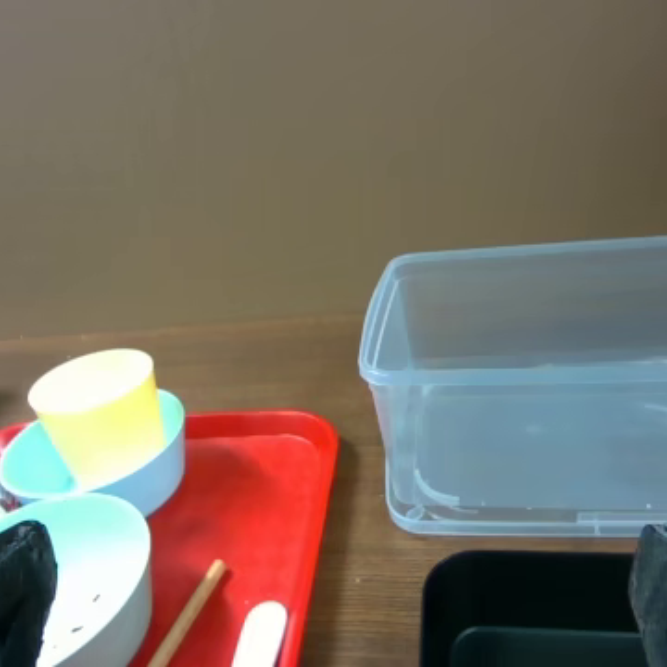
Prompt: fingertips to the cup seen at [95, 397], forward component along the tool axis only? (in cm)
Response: 23.3 centimetres.

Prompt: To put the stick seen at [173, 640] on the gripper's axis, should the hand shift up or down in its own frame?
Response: For pointing at the stick seen at [173, 640], the required vertical shift in gripper coordinates is down.

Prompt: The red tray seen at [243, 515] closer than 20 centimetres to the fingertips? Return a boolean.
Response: False

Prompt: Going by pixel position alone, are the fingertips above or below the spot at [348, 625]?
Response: The fingertips appear above the spot at [348, 625] in the photo.

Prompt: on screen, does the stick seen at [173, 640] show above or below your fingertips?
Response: The stick seen at [173, 640] appears below the fingertips in the 2D image.

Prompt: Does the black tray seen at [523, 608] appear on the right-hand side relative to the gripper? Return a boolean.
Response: True

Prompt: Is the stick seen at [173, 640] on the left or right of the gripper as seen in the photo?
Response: From what I can see, left.

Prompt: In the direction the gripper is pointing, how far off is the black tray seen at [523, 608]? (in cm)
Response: 12.4 centimetres forward.

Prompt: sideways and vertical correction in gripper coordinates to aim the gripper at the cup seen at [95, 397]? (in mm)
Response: To line the gripper up with the cup seen at [95, 397] in its own frame, it should move 147 millimetres to the left and 111 millimetres down.

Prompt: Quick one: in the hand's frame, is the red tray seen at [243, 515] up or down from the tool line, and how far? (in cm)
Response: The up/down offset of the red tray seen at [243, 515] from the tool axis, in the gripper's own frame, is 18.8 centimetres down.

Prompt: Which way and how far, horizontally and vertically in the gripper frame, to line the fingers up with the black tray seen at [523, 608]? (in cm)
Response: Move 8.1 centimetres to the right and 15.6 centimetres down.

